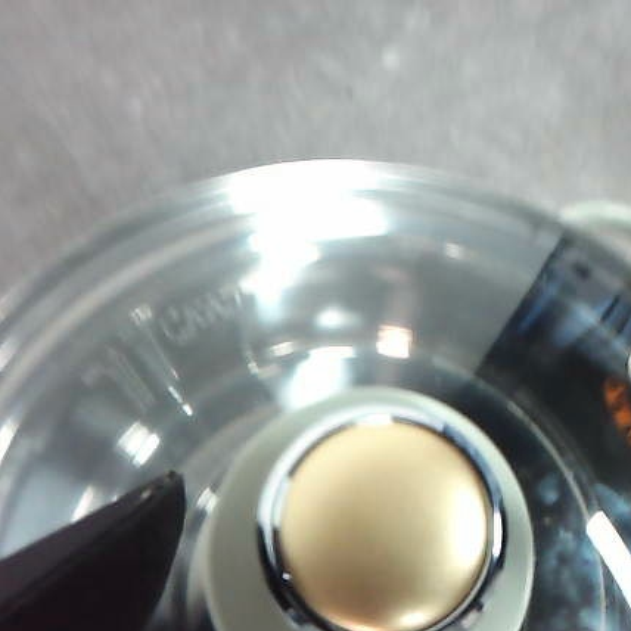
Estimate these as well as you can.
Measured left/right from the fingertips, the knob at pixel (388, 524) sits 0.004 meters to the left.
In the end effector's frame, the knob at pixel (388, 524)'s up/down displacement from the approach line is 0.003 meters down.
